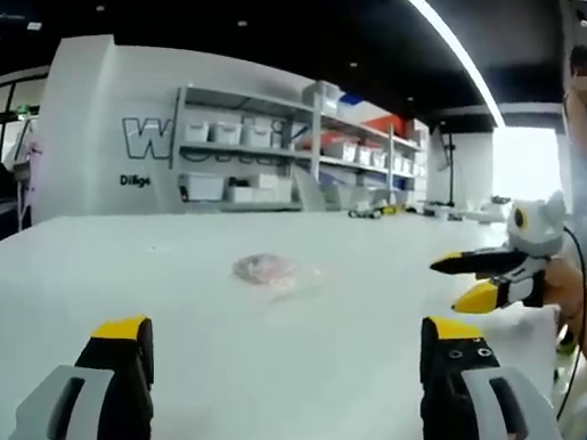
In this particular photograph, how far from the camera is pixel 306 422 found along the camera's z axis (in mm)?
110

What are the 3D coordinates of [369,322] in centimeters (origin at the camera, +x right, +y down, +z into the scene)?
(8.5, 11.3, 24.2)

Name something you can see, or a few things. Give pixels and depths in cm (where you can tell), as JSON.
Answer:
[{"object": "white table", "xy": [327, 398], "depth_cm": 13.2}, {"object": "small clear resealable bag", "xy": [267, 270]}]

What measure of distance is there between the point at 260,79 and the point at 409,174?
3.193 meters

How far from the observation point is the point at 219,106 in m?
2.671

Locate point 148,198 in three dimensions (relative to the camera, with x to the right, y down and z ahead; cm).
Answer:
(-164.4, -23.6, 240.2)

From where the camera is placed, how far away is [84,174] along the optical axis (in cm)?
182.7

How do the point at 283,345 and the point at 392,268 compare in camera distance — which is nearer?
the point at 283,345

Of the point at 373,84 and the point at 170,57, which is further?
the point at 373,84

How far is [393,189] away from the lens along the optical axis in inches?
160.25

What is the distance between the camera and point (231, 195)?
2569mm

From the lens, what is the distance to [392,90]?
372.0 centimetres

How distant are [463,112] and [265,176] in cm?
476.1

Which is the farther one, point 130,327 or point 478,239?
point 478,239

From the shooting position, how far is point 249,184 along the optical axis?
2.847 metres

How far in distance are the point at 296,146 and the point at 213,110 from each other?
1.279 meters

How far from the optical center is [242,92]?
234.0cm

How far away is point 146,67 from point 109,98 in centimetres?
59.2
